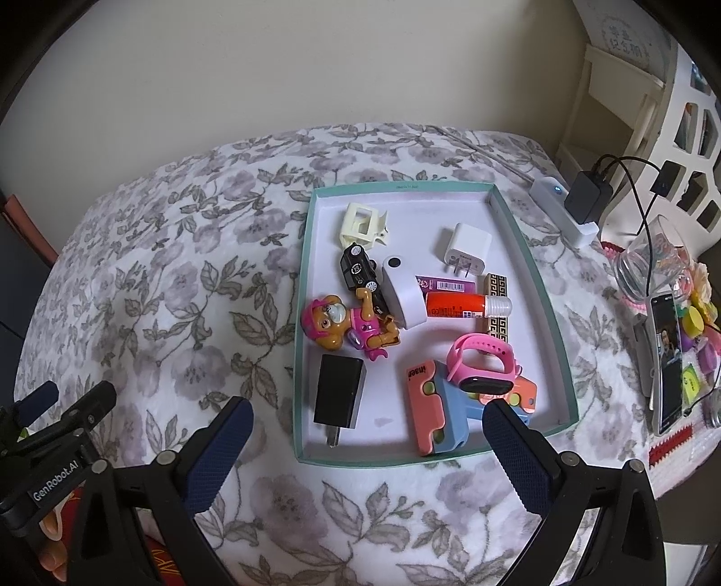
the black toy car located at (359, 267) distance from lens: 9.6 inches
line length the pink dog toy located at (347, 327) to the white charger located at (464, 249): 5.3 inches
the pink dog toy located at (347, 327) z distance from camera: 8.9 inches
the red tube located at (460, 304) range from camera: 8.8 inches
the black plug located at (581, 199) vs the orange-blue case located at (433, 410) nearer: the orange-blue case
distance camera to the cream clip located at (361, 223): 10.9 inches
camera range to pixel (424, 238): 11.6 inches
